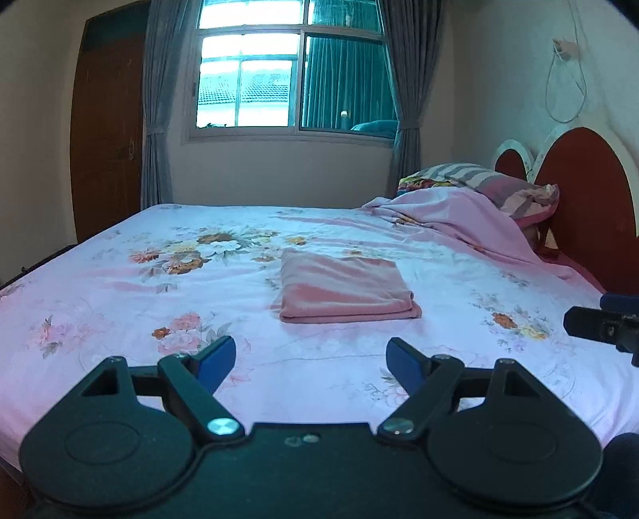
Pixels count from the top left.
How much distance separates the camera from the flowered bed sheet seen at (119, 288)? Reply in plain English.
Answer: The flowered bed sheet seen at (119, 288) has a depth from the camera of 546 mm.
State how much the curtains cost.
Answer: The photo doesn't show what the curtains cost, so I can't tell.
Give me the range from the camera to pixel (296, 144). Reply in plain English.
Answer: From the lens, pixel (296, 144) is about 1877 mm away.
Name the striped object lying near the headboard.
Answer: a pillow
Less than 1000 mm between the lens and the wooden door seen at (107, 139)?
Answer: No
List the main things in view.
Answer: bed, floral sheet, folded pink cloth, pillow, headboard, window, curtains, door, black gripper
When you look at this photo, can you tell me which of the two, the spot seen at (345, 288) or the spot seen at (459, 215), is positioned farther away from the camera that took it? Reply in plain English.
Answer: Of the spot seen at (345, 288) and the spot seen at (459, 215), the one sitting further away is the spot seen at (459, 215).
